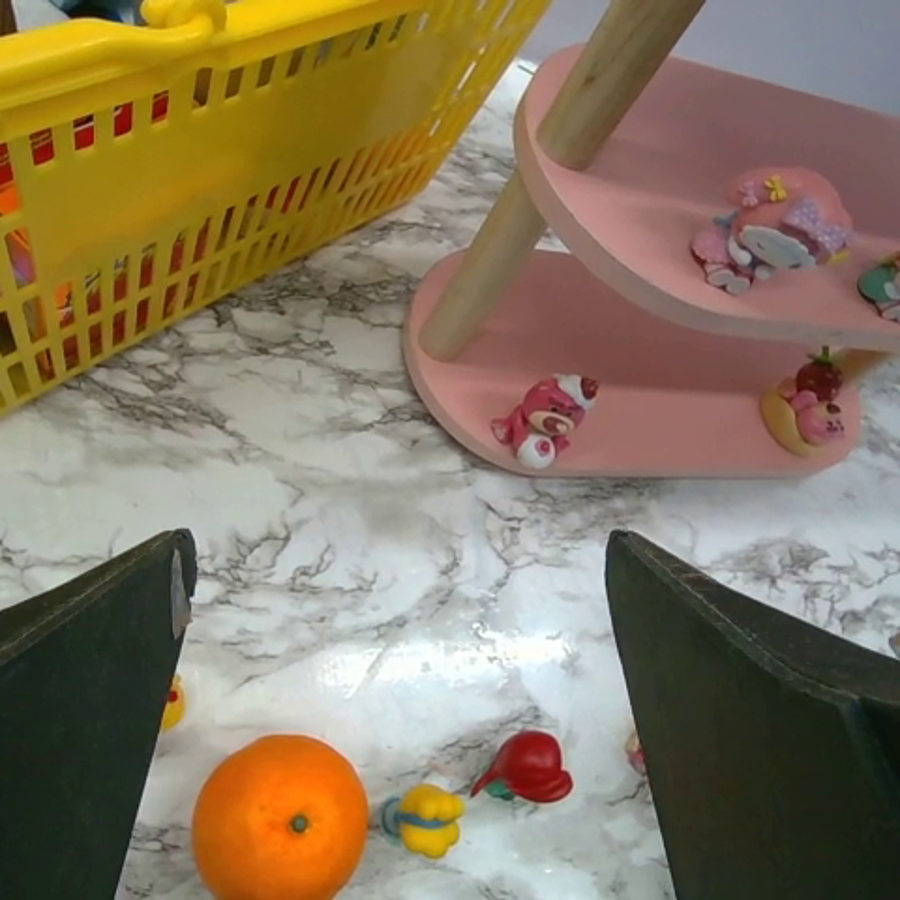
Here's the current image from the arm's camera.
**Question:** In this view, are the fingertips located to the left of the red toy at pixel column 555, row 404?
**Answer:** yes

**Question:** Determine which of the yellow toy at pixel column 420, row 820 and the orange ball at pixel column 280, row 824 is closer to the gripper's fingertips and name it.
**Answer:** the orange ball

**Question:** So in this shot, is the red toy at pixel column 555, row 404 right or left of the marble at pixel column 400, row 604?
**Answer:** right

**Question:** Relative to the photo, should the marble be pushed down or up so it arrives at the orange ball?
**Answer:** down

